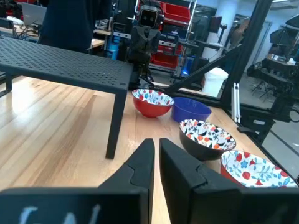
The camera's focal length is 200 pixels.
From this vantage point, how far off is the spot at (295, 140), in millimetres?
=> About 3106 millimetres.
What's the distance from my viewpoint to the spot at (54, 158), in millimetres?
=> About 327 millimetres.
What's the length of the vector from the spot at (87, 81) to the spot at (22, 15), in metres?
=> About 2.496 metres.
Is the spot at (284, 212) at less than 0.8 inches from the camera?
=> No.
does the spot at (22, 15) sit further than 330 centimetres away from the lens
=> No.
